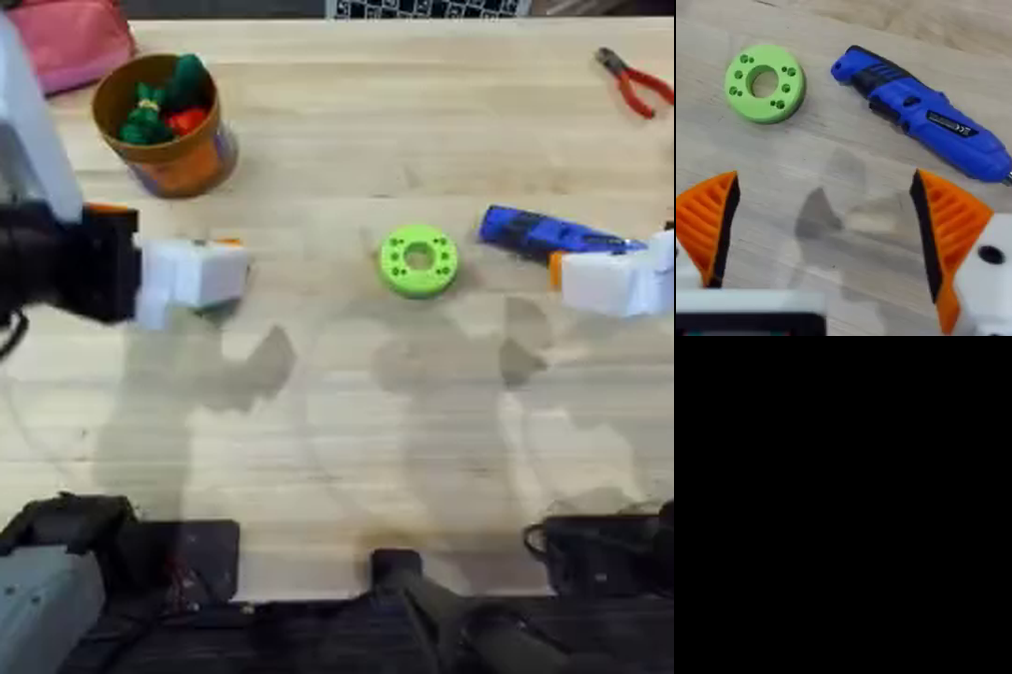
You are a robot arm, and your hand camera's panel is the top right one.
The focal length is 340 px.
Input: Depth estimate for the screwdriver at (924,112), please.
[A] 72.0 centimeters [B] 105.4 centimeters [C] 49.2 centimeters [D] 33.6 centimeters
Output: [D]
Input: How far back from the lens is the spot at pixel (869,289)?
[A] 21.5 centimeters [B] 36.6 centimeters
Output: [B]
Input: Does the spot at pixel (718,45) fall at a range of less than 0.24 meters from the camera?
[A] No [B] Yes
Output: [A]
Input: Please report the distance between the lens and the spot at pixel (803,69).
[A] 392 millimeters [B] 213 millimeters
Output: [A]
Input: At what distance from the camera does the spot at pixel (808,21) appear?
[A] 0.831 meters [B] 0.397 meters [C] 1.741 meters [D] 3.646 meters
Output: [B]
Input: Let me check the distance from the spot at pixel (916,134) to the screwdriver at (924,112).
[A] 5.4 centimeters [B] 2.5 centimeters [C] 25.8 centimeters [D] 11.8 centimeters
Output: [B]
